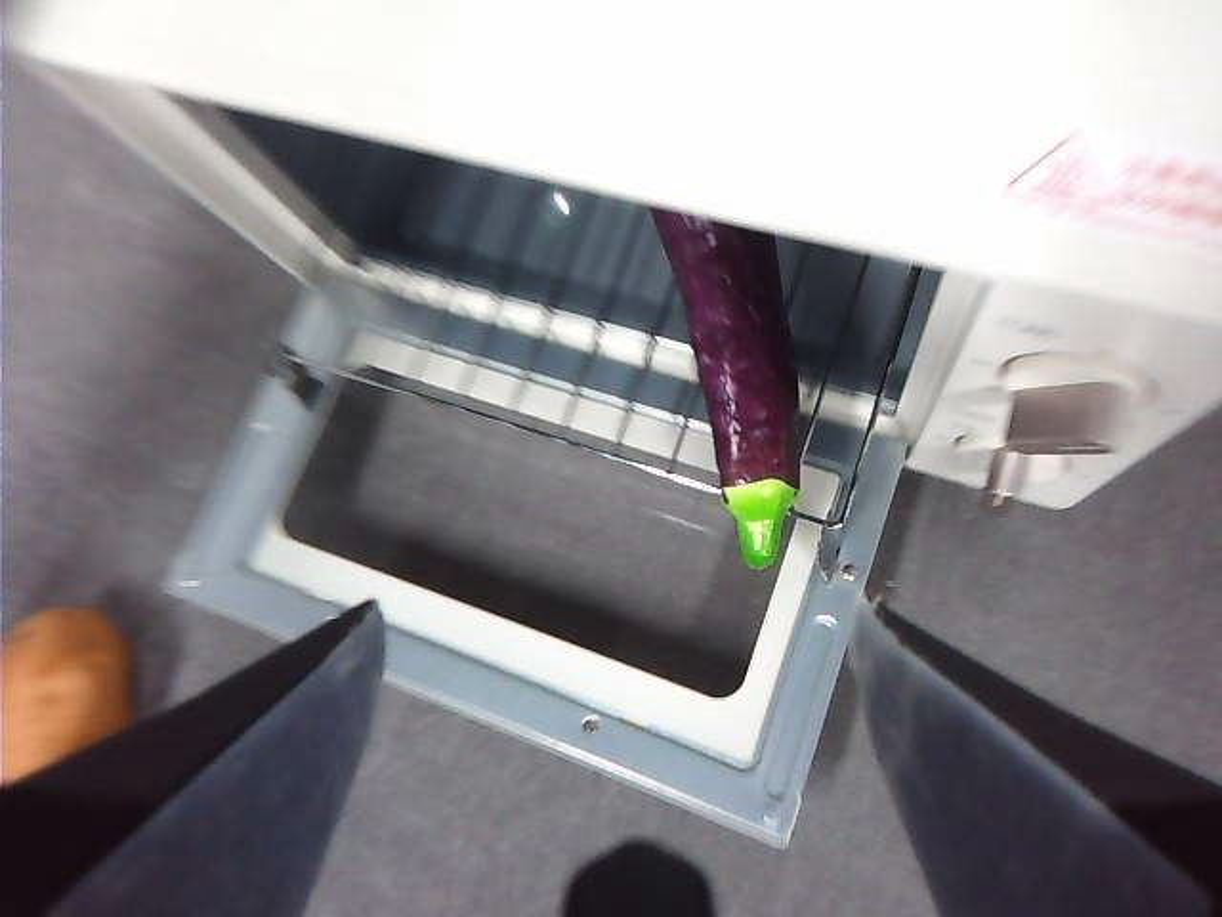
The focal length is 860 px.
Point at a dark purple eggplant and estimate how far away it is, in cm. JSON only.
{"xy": [736, 365], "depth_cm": 29.3}
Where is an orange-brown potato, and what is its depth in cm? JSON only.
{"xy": [58, 690], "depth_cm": 38.3}
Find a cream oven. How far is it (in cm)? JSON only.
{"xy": [575, 79], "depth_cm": 22.8}
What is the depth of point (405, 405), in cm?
44.1
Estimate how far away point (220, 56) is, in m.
0.253
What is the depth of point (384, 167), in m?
0.408
